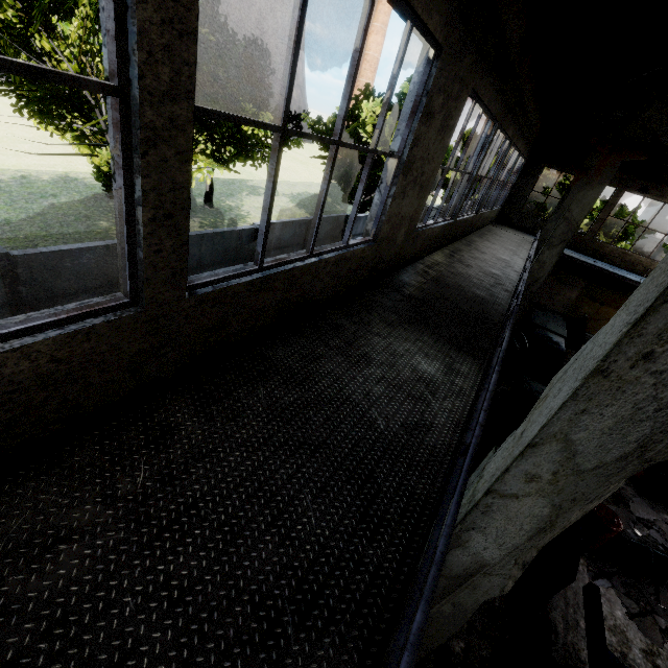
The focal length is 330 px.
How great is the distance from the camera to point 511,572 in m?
2.03

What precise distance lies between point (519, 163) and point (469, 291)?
15658 millimetres

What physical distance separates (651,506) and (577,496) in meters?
11.7

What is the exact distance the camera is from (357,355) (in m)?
4.38

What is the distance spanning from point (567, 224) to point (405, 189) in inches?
218

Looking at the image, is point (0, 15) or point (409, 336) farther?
point (0, 15)

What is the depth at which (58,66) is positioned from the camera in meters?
10.8

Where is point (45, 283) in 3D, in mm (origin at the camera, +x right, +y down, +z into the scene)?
(-5188, -910, 6004)

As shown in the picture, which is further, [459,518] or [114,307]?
[114,307]

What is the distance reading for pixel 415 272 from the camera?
7941mm

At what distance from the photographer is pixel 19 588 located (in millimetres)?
1736

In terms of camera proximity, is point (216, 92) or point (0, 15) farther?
point (216, 92)

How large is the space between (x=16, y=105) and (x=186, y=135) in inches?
525

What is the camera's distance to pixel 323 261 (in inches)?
173

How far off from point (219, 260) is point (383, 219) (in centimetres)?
554

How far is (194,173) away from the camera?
12.2 meters

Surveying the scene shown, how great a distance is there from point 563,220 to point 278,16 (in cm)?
9990

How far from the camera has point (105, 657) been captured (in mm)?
1621

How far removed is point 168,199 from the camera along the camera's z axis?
2186 mm

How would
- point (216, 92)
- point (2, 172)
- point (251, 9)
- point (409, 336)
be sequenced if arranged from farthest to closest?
point (251, 9)
point (2, 172)
point (216, 92)
point (409, 336)

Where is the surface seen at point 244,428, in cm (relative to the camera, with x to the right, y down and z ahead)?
(-79, 83, 294)

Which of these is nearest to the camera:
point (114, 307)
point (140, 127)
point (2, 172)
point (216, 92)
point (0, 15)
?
point (140, 127)

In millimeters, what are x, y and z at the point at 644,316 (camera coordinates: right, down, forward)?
(1205, -67, 1296)
